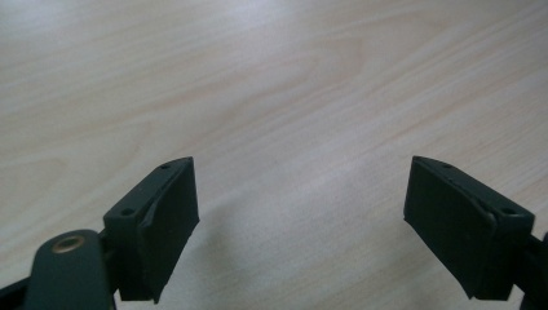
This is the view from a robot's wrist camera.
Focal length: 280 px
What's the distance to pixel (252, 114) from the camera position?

It's about 142 mm away.

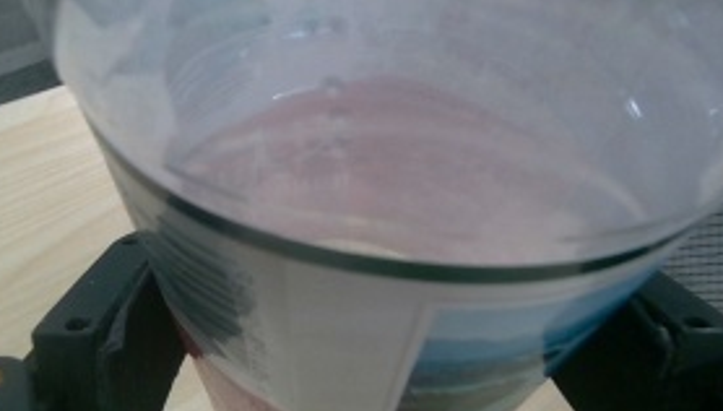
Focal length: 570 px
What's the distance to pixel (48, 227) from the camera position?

It's about 230 mm away.

